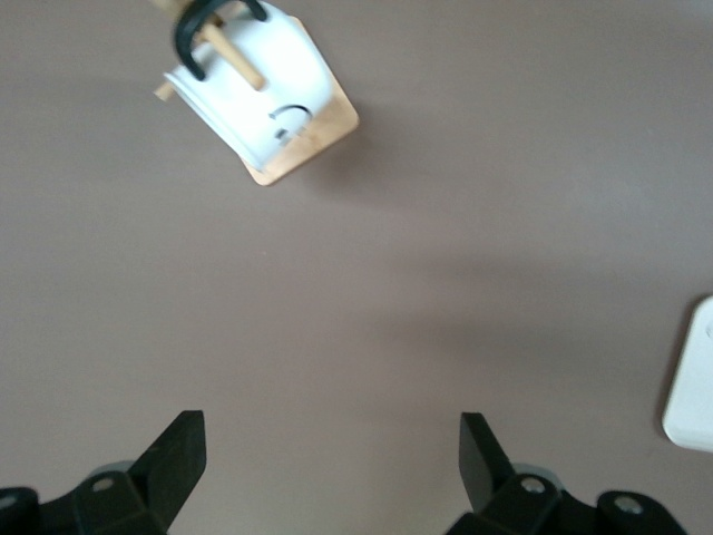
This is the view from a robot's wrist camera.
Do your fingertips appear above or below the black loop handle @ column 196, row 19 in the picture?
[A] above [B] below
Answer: [B]
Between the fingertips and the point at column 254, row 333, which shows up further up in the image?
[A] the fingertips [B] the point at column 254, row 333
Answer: [B]
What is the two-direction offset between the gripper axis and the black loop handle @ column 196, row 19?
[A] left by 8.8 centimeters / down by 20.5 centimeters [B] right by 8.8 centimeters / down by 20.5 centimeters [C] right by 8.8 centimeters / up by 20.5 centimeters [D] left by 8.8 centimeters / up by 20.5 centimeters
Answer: [D]
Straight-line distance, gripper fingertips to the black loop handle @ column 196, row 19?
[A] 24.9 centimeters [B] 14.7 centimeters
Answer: [A]
